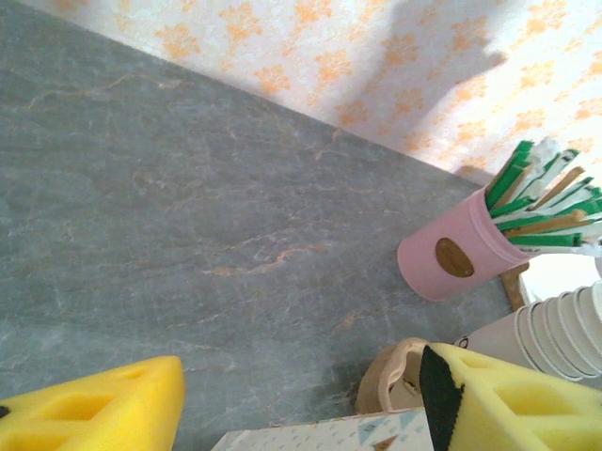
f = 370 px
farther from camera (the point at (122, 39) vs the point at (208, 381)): the point at (122, 39)
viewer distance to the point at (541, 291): 60.8 centimeters
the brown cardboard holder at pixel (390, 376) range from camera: 35.1 centimeters
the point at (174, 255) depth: 39.2 centimeters
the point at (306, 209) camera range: 51.1 centimeters
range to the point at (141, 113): 46.3 centimeters
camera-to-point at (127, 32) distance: 49.6 centimeters
